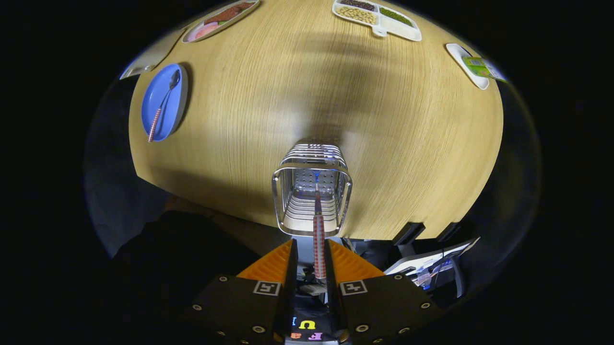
How much further from the lens than the surface at (x=420, y=90) is the surface at (x=200, y=132)?
About 2.8 in.
From this vantage point, how far off is the surface at (x=184, y=157)?
About 10.0 in.
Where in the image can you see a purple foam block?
This image doesn't seem to have a purple foam block in it.
Along the viewing direction, how far away is the wooden table at (x=407, y=133)?
About 7.6 in.
